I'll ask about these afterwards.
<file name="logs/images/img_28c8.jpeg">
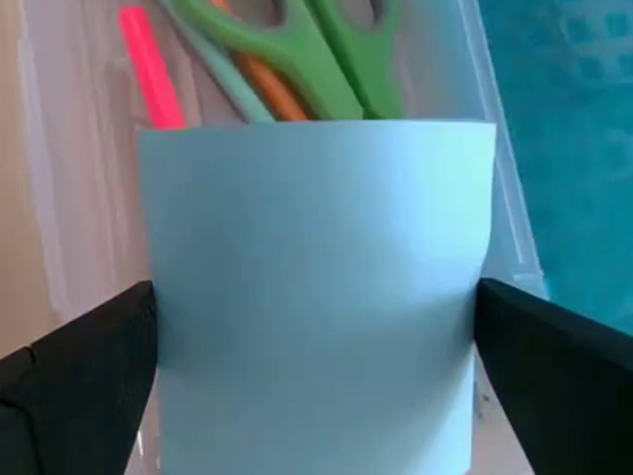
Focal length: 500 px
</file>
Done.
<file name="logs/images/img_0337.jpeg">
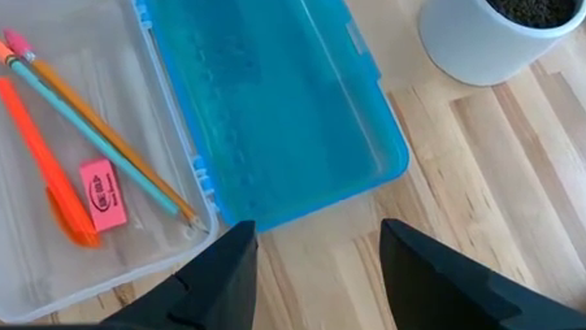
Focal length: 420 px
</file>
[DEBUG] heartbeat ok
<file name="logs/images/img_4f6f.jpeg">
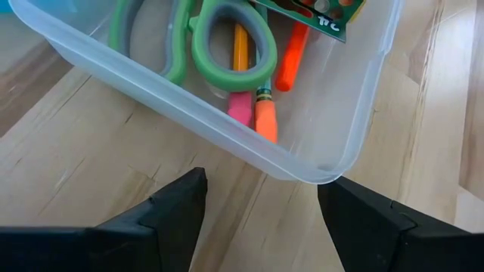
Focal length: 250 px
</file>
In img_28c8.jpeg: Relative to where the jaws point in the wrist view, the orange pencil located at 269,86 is 3.7 centimetres up.
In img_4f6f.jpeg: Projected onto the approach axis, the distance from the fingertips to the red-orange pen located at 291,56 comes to 4.1 centimetres.
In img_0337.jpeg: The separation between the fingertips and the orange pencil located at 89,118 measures 23.7 centimetres.
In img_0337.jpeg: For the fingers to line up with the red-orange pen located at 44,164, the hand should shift 17.0 centimetres left.
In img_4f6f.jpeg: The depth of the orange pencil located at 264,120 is 11.1 centimetres.
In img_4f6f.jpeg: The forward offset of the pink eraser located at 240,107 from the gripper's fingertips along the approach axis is 1.4 centimetres.
